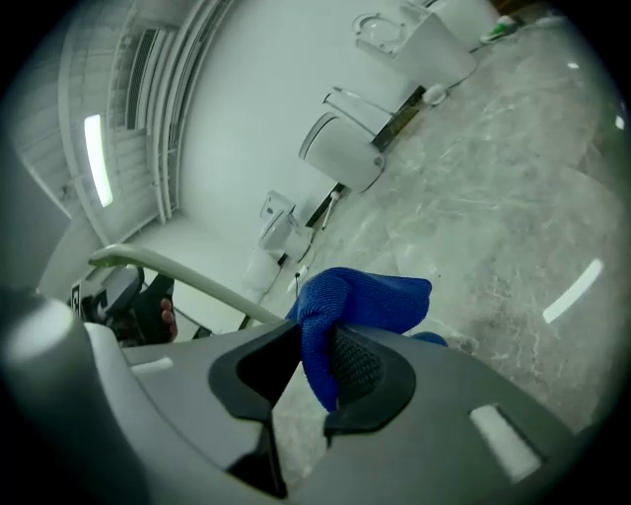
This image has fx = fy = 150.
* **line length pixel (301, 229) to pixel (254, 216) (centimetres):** 99.0
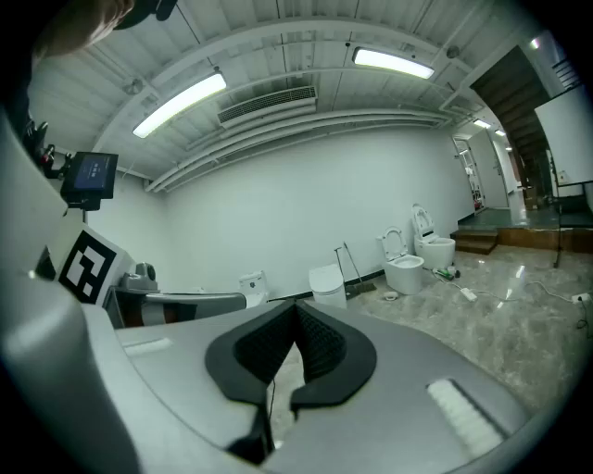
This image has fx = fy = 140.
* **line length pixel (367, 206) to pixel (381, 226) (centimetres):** 39.4
